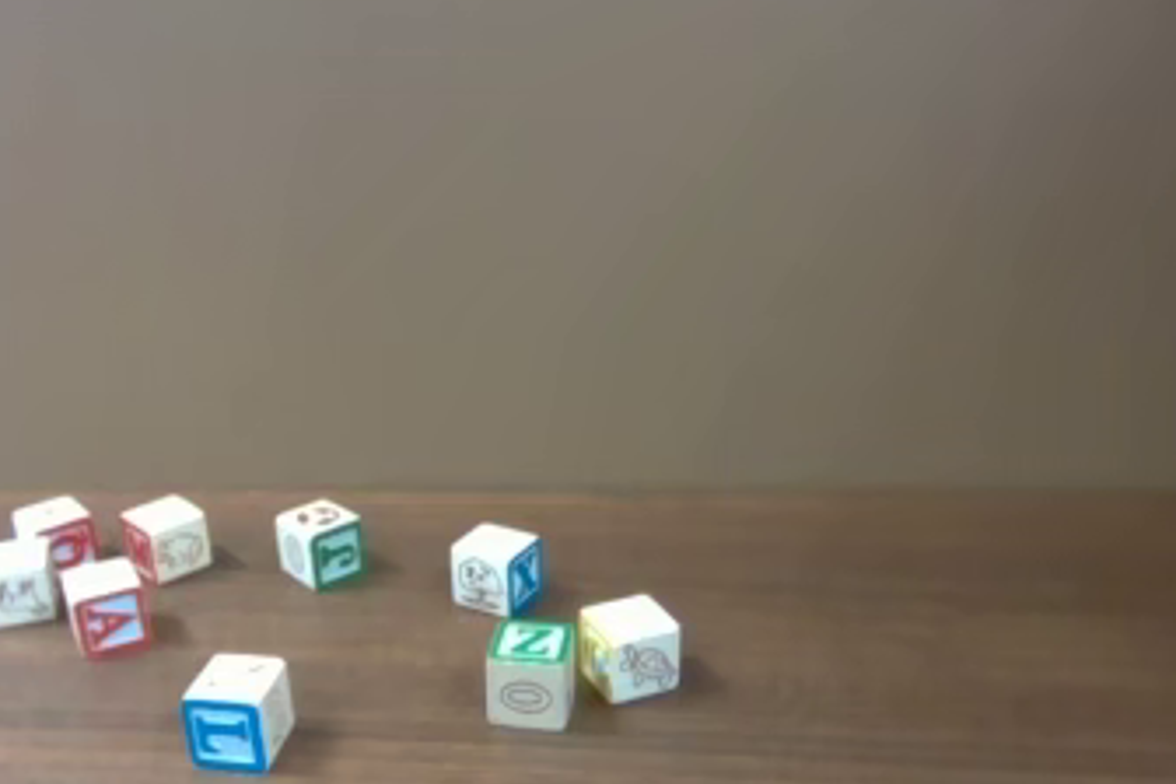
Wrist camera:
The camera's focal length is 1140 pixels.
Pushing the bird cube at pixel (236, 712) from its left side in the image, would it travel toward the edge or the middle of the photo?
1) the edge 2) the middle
2) the middle
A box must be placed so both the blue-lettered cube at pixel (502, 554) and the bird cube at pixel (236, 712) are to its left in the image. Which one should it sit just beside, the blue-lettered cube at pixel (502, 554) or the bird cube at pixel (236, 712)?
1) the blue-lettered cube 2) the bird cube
1) the blue-lettered cube
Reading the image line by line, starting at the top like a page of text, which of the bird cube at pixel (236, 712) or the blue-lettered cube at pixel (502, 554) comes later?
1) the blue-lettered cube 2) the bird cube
2) the bird cube
